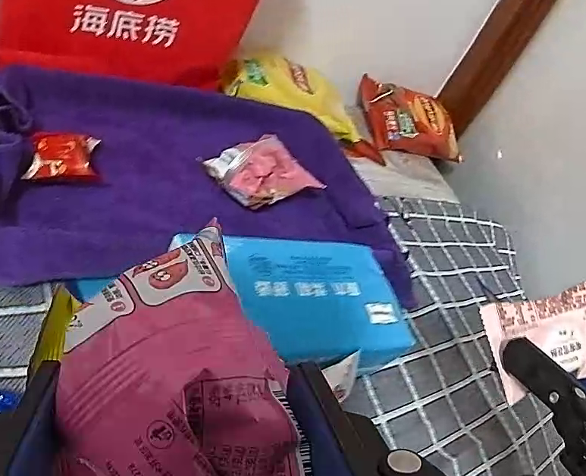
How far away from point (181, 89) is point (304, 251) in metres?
0.226

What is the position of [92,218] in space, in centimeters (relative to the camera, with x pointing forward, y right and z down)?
(30.8, -14.1, -1.4)

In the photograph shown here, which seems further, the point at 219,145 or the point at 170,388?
the point at 219,145

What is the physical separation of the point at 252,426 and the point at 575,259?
0.670 metres

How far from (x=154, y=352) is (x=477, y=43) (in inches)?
30.51

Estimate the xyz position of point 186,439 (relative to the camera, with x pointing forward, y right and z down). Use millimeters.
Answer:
(86, -20, 41)

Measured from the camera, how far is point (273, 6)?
524 mm

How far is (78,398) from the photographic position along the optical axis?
9.1 centimetres

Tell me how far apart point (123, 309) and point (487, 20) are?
776mm

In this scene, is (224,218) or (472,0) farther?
(472,0)

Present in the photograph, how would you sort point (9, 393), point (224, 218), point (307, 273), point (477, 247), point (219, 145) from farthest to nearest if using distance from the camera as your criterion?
point (477, 247) > point (219, 145) > point (224, 218) > point (307, 273) > point (9, 393)

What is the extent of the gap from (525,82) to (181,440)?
0.772m

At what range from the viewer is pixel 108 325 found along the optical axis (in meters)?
0.100

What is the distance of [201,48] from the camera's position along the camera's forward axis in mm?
408

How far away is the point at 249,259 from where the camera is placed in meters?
0.277

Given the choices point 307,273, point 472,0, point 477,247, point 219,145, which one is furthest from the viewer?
point 472,0

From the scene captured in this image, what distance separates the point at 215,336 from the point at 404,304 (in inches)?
13.31

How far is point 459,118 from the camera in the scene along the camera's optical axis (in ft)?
2.516

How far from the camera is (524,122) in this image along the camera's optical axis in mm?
676

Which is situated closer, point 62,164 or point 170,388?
point 170,388

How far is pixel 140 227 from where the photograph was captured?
1.064 feet

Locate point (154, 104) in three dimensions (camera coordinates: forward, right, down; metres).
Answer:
(0.419, -0.128, -0.129)

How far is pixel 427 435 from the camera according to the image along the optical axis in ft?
1.092
